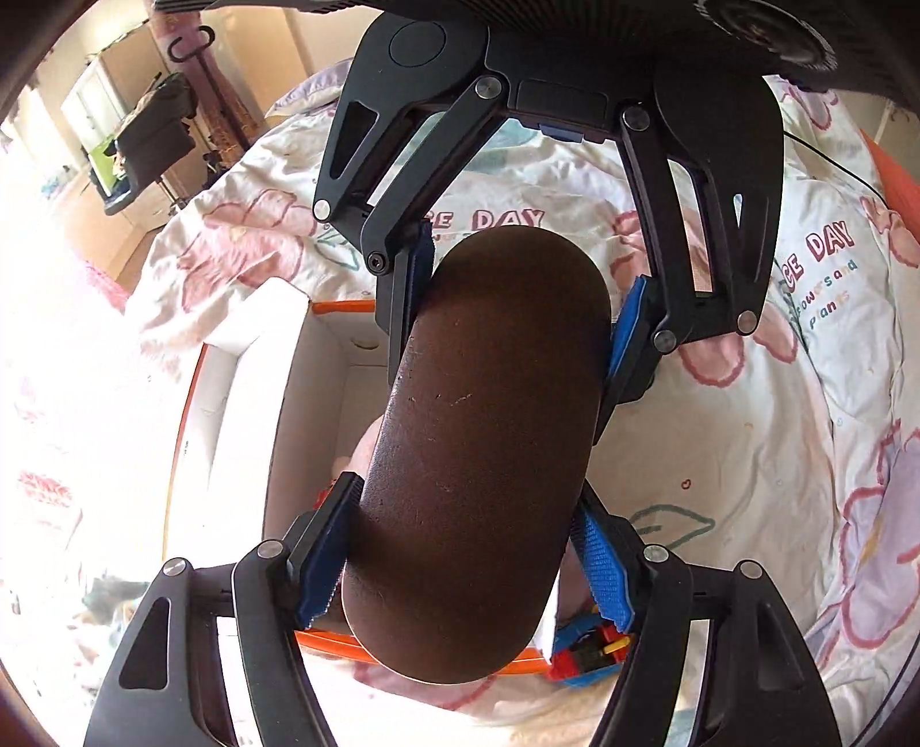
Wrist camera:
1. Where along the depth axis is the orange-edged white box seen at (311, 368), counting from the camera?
25.5 cm
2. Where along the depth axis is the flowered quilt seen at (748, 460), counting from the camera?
24.8 cm
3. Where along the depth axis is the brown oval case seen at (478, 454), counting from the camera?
9.5 cm
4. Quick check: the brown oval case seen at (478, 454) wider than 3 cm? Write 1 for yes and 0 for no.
1
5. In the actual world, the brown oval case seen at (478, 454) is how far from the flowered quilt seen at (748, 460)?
31.2 cm
